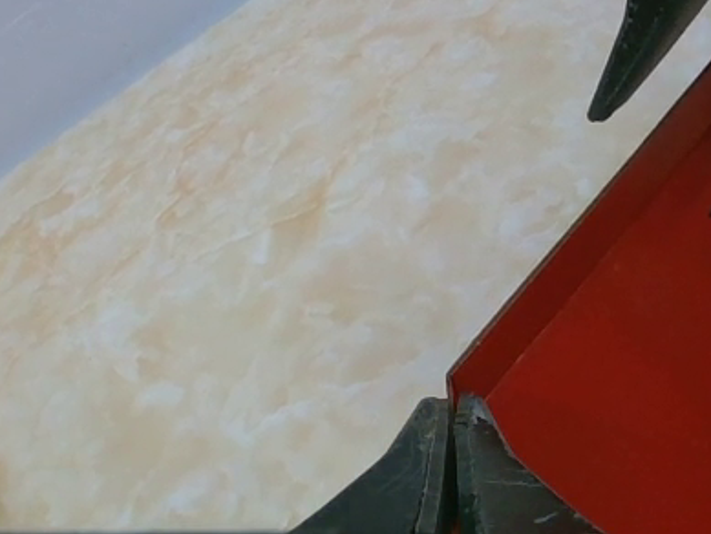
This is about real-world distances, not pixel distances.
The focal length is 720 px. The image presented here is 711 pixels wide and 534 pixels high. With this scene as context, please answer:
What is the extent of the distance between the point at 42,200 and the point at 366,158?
234 mm

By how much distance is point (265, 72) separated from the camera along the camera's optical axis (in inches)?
19.24

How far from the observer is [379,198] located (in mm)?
357

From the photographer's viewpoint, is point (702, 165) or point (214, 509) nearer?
point (702, 165)

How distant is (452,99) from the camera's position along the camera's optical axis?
0.387m

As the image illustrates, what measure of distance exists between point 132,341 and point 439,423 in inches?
10.55

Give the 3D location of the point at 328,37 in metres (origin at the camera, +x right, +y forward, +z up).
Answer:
(-0.017, 0.487, 0.150)

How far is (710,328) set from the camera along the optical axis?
17.8 cm

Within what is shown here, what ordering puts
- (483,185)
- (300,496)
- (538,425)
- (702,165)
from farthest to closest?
(483,185)
(300,496)
(702,165)
(538,425)

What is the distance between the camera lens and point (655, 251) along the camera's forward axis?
0.567 ft

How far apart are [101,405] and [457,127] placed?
0.219 m

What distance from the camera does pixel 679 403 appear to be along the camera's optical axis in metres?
0.172

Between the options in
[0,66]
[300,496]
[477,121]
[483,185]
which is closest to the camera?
[300,496]

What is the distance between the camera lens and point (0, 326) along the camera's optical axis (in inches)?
16.38

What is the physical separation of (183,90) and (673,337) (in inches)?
16.46

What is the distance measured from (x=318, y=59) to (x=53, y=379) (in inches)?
9.80

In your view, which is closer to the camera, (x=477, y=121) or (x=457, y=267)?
(x=457, y=267)

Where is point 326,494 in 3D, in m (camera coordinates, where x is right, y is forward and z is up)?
(-0.011, 0.259, -0.083)

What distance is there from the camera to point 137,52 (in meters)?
0.562

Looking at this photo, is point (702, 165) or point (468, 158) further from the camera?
point (468, 158)

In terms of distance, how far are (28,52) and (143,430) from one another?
324 millimetres

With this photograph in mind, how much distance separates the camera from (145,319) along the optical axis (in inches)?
14.51

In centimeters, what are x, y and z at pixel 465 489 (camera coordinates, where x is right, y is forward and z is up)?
(1.5, 9.7, -3.1)
